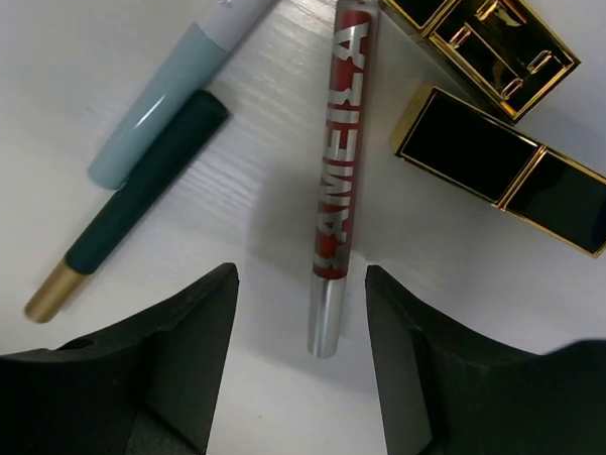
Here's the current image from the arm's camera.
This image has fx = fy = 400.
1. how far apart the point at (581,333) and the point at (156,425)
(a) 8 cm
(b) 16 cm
(b) 16 cm
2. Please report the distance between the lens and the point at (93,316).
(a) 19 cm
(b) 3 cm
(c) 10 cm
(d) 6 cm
(a) 19 cm
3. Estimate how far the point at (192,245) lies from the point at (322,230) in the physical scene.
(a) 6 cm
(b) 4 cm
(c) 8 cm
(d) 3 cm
(a) 6 cm
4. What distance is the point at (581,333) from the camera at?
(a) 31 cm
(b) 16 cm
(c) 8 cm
(b) 16 cm
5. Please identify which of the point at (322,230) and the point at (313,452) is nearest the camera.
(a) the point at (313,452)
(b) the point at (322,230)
(b) the point at (322,230)
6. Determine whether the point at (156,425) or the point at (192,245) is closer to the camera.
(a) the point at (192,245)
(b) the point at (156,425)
(b) the point at (156,425)
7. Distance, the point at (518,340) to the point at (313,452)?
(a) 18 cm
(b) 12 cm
(b) 12 cm
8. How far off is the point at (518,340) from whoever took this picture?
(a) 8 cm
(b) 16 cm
(b) 16 cm
